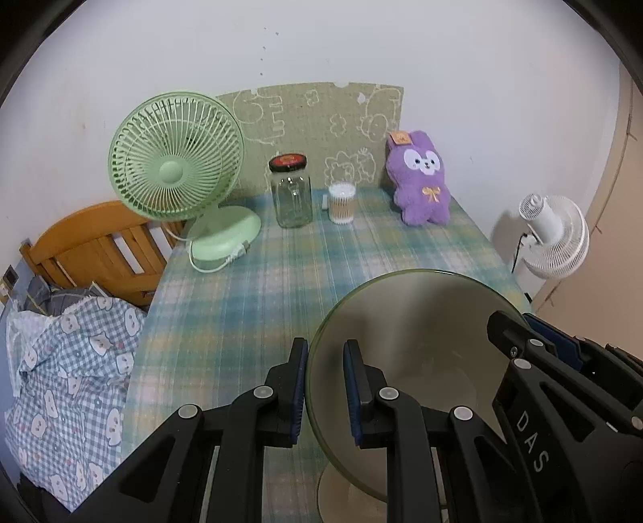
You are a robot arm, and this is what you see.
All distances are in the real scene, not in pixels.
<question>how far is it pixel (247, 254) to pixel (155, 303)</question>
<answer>About 20.3 cm.</answer>
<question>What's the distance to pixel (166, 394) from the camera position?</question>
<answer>About 27.1 cm.</answer>
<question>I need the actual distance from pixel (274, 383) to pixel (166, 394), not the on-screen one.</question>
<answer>About 30.4 cm.</answer>
